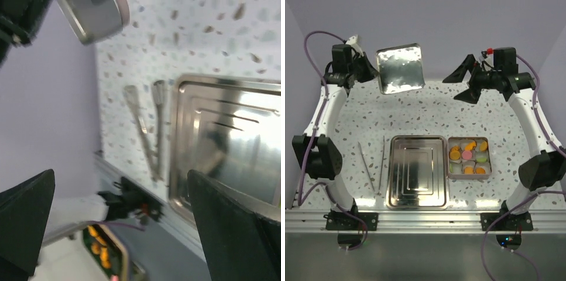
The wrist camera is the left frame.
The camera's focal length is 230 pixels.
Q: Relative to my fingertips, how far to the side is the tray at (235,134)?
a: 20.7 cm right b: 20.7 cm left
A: a
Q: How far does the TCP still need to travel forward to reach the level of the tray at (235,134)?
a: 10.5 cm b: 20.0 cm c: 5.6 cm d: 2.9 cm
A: b
